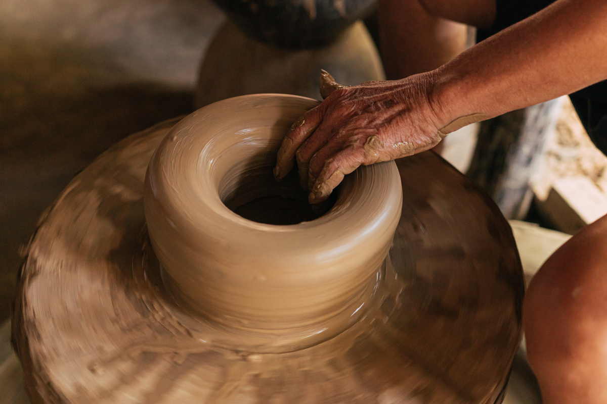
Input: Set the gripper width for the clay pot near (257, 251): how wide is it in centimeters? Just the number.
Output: 25.0
